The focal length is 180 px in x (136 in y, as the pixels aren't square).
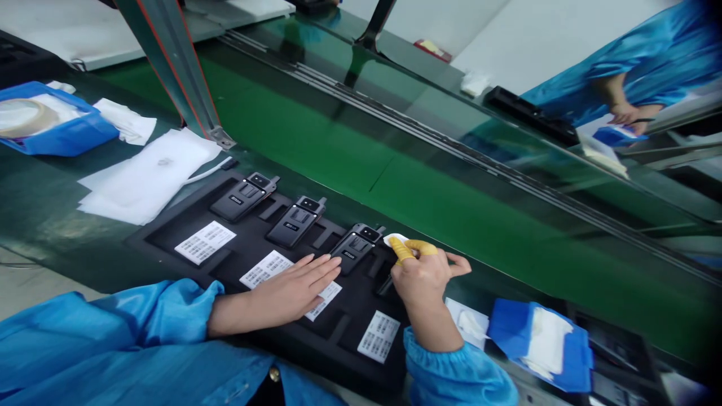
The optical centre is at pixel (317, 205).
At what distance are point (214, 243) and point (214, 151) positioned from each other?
9.66 inches

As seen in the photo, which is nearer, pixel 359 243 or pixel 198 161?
pixel 359 243

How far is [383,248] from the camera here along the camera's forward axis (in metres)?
0.337

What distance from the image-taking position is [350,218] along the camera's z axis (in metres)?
0.391

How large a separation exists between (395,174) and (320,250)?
1.149 ft

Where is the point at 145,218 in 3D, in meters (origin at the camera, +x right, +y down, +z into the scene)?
(-0.289, 0.028, 0.306)

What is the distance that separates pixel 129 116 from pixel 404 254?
2.024 ft

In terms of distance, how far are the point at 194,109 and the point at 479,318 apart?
0.743 m

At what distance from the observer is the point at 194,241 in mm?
302

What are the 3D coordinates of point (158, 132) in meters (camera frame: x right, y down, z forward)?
(-0.328, -0.199, 0.375)

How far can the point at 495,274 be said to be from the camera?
0.422 metres

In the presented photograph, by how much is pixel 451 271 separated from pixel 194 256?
38.8 cm

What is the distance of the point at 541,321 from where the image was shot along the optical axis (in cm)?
32.6

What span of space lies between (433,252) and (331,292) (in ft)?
0.612

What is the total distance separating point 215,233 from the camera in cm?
31.5

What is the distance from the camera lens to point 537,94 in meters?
0.957

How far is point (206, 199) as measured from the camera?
0.319m

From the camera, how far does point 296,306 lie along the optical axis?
0.238 metres

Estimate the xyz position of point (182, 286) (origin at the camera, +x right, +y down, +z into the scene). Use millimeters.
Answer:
(-169, 135, 229)
